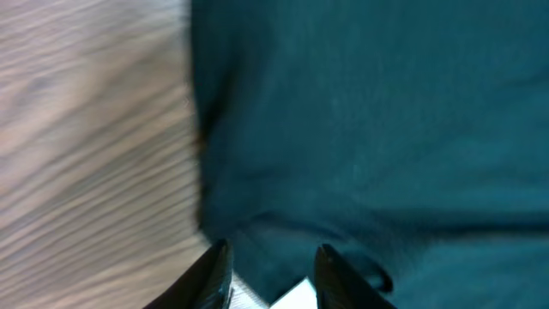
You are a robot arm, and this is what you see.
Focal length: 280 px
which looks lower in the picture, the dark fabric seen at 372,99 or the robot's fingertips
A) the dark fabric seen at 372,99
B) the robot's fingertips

B) the robot's fingertips

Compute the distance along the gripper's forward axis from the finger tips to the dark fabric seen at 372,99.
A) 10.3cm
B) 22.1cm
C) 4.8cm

A) 10.3cm

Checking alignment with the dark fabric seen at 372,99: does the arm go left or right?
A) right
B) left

A) right

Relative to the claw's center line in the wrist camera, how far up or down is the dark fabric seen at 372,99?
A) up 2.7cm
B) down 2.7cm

A) up 2.7cm

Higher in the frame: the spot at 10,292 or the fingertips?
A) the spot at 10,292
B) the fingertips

B) the fingertips

